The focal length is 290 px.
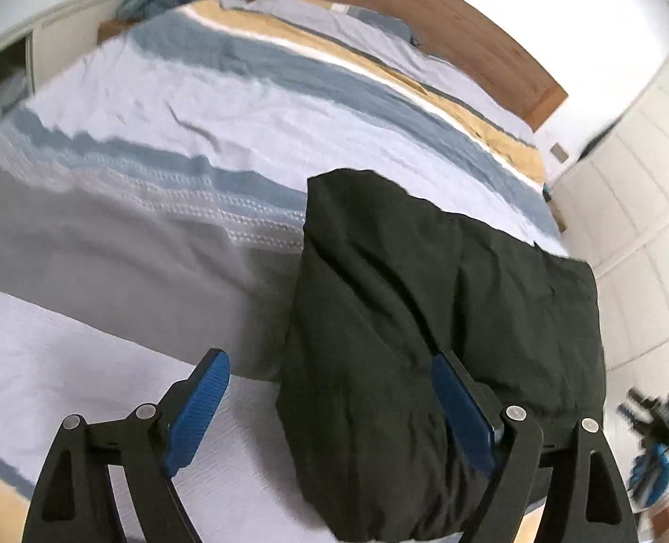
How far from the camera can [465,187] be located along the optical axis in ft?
2.214

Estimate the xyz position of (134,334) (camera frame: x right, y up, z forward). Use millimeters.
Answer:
(-188, -60, 223)

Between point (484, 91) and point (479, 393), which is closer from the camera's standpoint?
point (479, 393)

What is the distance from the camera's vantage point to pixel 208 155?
367mm

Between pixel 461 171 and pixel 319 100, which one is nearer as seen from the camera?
pixel 319 100

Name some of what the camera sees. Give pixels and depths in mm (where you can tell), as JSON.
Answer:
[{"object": "bed cover", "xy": [183, 244], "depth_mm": 291}, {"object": "white wardrobe", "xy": [645, 216]}, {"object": "wooden headboard", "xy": [419, 19]}]

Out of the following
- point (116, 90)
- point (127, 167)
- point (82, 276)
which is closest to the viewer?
point (82, 276)

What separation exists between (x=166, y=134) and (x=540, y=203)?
134.9 centimetres

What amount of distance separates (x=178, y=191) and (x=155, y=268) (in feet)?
0.371

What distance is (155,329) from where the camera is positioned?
23.5 cm

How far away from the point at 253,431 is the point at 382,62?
4.007ft

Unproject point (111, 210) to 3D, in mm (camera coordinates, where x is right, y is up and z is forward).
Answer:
(-262, 72, 262)

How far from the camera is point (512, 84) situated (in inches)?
43.00

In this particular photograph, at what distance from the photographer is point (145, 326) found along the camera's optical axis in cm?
23.2

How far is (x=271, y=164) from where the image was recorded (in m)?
0.412

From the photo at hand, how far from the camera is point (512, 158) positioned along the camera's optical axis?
106.5 cm

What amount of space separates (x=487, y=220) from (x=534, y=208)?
51.8 cm

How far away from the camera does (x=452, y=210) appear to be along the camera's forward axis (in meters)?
0.576
